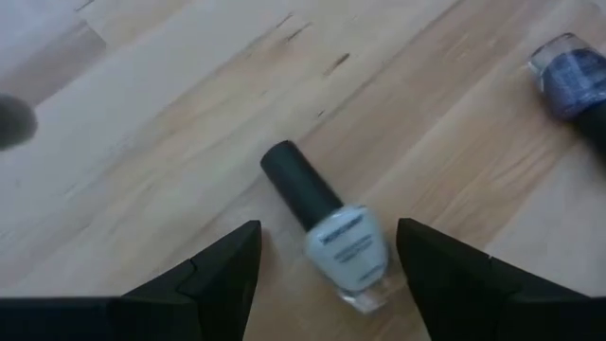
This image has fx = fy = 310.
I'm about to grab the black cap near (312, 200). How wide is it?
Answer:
About 1.6 cm.
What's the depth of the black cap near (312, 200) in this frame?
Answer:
10.7 cm or so.
